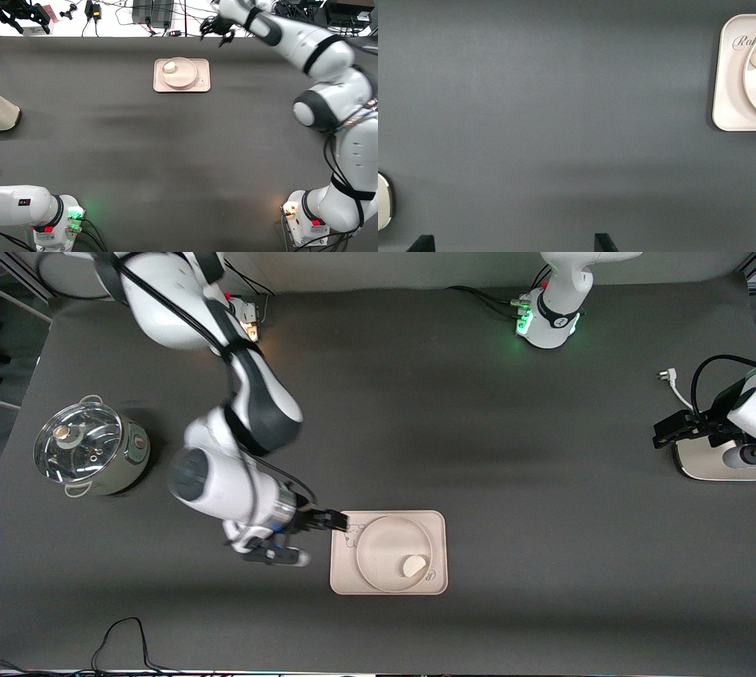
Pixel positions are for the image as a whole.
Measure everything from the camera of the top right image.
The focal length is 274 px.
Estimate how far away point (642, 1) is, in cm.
52.4
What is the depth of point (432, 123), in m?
0.570
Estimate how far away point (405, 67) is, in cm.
55.2
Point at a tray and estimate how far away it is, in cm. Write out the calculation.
Pixel: (728, 82)
Endpoints: (733, 17), (733, 130)
Size in pixels = 130 − 17 = 113 px
Real size ≈ 22.2 cm
Distance from the camera = focal length × real size / size in pixels = 274 × 22.2 / 113 = 53.8 cm
